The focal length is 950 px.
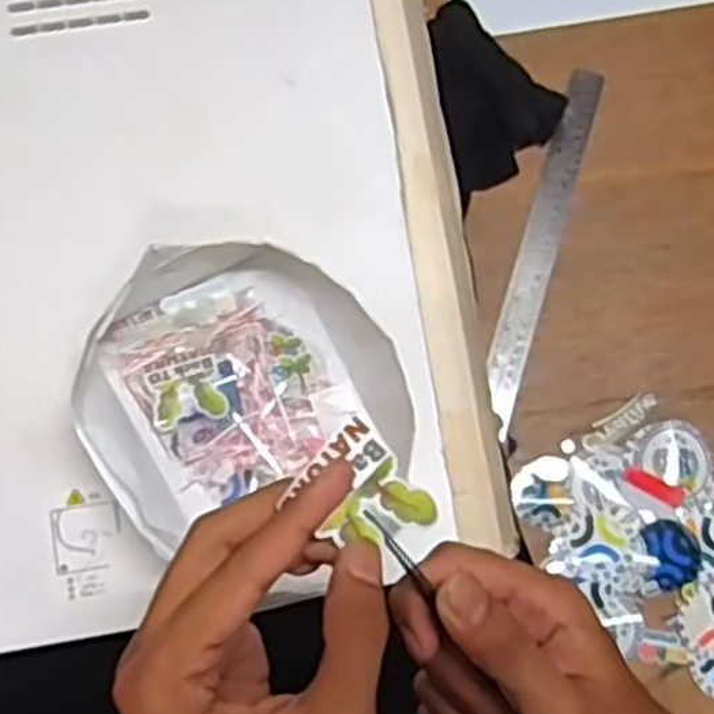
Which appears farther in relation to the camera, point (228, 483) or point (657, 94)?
point (657, 94)

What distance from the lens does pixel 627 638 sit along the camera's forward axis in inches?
26.68

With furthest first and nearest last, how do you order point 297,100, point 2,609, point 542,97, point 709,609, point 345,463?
1. point 542,97
2. point 709,609
3. point 297,100
4. point 2,609
5. point 345,463

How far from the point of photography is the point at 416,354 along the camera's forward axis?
55.5 centimetres

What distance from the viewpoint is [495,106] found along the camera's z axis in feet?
2.467

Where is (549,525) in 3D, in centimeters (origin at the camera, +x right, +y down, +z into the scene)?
(14.4, 12.6, 69.8)

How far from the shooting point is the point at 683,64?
2.549ft

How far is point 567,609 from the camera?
34.8 cm

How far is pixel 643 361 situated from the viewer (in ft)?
2.379

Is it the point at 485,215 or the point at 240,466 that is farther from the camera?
the point at 485,215

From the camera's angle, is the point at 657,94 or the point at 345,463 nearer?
the point at 345,463

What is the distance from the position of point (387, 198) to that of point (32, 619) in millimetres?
315

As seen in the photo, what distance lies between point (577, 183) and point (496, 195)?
6.4 centimetres

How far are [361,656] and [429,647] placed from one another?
43 mm

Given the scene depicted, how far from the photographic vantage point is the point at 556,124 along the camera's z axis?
759 mm

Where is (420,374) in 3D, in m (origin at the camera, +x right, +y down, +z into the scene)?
(0.037, 0.011, 0.551)

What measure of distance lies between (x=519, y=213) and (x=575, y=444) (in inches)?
7.39

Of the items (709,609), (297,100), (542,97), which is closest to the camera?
(297,100)

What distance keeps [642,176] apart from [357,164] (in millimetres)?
284

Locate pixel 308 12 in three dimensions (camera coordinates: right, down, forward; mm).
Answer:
(-28, -208, 599)

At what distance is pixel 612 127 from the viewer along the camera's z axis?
0.763 meters

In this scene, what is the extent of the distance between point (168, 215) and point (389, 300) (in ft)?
0.463

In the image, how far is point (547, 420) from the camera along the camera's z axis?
2.358 feet
